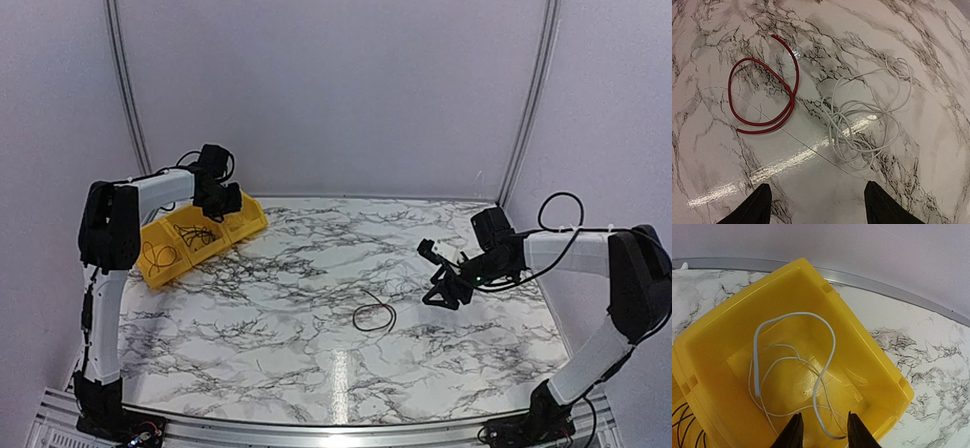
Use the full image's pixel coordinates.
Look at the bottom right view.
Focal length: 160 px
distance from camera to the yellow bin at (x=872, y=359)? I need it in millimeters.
approx. 107 millimeters

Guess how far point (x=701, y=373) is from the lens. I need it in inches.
approx. 3.1 inches

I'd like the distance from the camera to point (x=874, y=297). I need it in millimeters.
approx. 213 millimeters

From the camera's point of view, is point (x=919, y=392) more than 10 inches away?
nope

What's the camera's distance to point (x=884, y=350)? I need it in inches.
approx. 7.7 inches

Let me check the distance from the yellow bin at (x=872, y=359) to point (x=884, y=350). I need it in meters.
approx. 0.099 meters

